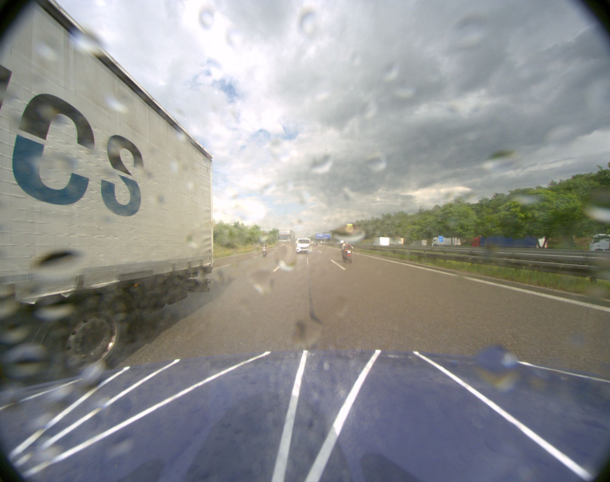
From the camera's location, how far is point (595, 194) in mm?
27015

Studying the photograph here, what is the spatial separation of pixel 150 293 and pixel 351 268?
9.98 m

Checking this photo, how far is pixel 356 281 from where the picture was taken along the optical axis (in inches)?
333

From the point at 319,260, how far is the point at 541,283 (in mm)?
12826

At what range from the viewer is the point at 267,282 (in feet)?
29.2

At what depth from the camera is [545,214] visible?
107ft

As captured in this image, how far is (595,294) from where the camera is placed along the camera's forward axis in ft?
17.1

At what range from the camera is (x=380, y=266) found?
1284 centimetres

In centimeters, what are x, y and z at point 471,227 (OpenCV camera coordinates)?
(3732, -364, 4853)

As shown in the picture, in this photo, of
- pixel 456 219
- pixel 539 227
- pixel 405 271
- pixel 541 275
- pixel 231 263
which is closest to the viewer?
pixel 541 275

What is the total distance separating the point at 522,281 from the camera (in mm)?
6896

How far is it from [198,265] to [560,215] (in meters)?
48.8

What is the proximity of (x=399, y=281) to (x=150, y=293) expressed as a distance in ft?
26.1

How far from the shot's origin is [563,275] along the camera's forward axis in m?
6.05

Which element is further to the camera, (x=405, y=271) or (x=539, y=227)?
(x=539, y=227)

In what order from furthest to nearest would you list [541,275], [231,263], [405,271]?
[231,263]
[405,271]
[541,275]

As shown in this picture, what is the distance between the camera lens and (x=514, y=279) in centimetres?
716

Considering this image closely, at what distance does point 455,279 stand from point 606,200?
3595 centimetres

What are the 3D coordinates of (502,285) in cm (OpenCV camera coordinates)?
(683, 145, 746)

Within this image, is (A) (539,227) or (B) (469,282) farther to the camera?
(A) (539,227)

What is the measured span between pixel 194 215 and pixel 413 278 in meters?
8.19

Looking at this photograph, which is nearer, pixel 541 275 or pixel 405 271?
pixel 541 275

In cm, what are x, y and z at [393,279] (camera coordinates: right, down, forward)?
(356, 146, 874)
